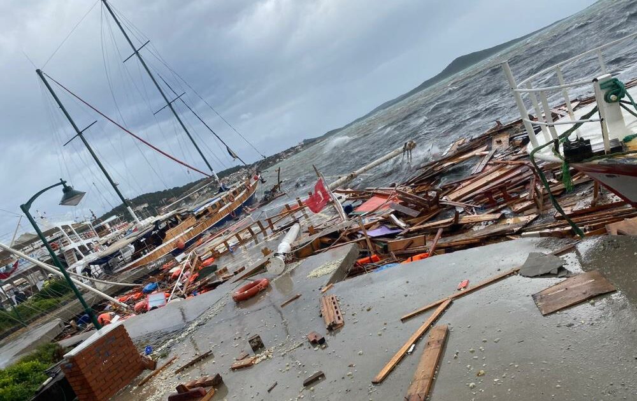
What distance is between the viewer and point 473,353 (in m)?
3.48

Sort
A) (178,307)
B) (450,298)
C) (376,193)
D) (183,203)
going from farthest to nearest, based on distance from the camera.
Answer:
(183,203) → (376,193) → (178,307) → (450,298)

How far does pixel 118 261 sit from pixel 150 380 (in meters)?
28.5

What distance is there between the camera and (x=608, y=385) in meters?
2.66

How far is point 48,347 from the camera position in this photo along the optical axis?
32.6 feet

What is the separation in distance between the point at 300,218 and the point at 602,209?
12.8 meters

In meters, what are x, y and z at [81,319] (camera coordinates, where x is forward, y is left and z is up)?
(16.22, 10.32, -5.21)

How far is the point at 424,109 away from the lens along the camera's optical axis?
169 ft

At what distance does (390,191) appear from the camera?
1441 centimetres

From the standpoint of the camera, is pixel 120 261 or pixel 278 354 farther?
pixel 120 261

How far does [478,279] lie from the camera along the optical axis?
4.75 meters

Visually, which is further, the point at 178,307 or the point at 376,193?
the point at 376,193

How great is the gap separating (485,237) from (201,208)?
29298 millimetres

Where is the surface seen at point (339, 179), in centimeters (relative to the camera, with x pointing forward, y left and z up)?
(2081, -119, 116)

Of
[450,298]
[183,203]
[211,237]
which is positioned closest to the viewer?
[450,298]

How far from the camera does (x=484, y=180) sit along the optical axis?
10.5 m

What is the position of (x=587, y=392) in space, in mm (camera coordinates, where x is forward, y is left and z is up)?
(2660, -1926, -1374)

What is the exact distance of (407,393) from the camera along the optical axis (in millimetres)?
3299

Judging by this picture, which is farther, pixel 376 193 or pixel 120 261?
pixel 120 261

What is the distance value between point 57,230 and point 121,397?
43548 millimetres

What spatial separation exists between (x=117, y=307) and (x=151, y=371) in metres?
11.3

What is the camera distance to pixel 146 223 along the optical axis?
33281 mm

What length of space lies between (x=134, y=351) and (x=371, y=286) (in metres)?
4.14
